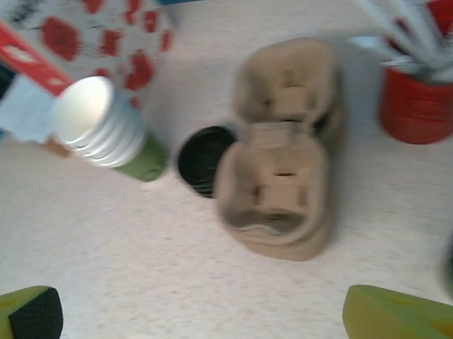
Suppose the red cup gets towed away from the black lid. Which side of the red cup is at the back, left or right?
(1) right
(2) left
(2) left
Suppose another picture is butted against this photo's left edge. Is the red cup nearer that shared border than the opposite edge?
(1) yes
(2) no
(2) no
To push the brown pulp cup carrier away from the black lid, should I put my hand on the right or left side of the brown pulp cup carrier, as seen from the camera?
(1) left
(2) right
(1) left
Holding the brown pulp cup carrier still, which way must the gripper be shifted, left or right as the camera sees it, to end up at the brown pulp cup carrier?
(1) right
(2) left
(1) right
